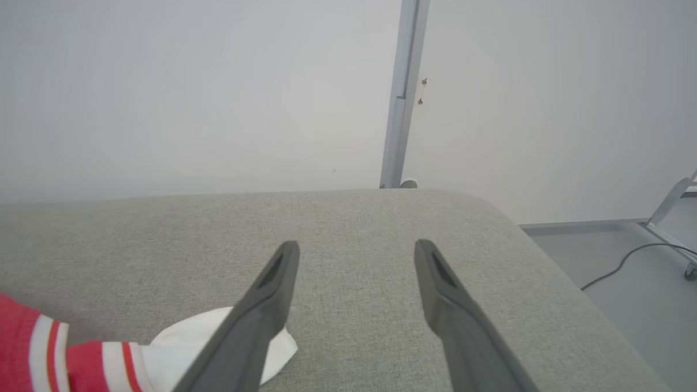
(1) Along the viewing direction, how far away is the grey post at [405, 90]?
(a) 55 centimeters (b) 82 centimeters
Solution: a
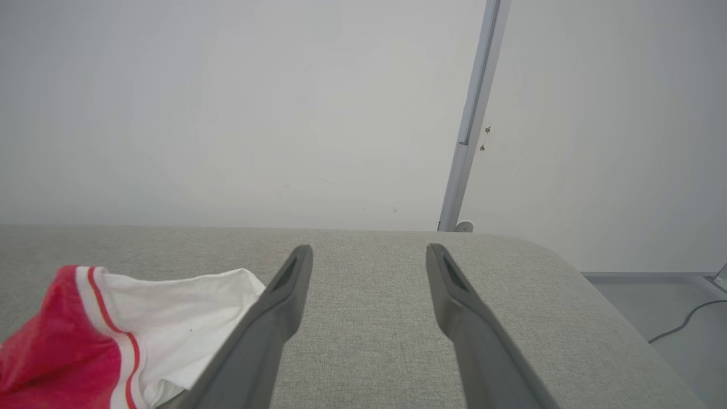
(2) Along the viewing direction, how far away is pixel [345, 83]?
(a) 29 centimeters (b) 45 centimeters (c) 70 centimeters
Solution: b
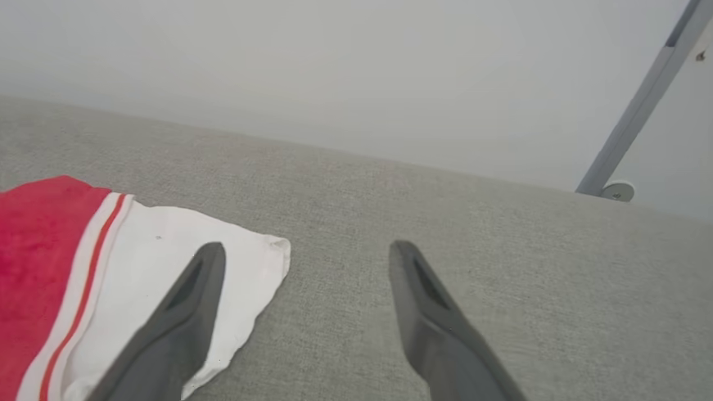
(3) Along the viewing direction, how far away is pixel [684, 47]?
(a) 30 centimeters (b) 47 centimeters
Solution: b
